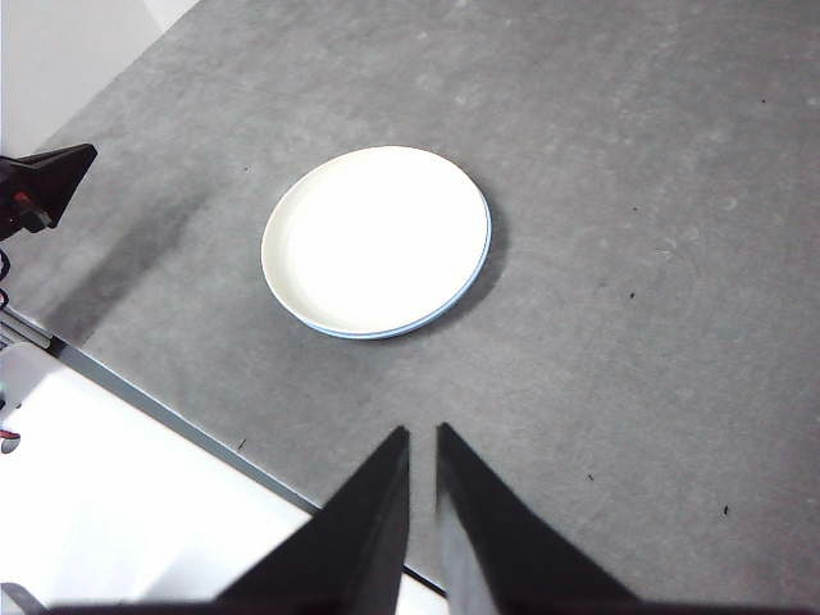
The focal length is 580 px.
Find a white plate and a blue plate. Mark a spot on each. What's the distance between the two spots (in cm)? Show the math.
White plate: pixel (374, 237), depth ≈ 53.5 cm
Blue plate: pixel (478, 262), depth ≈ 48.1 cm
Offset in the image plane ≈ 9.5 cm
Depth offset = 53.5 - 48.1 = 5.4 cm
Distance = √(offset in the image plane² + depth offset²) = √(9.5² + 5.4²) = 10.9 cm
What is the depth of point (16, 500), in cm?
48.3
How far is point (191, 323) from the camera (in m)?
0.543
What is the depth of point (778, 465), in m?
0.366
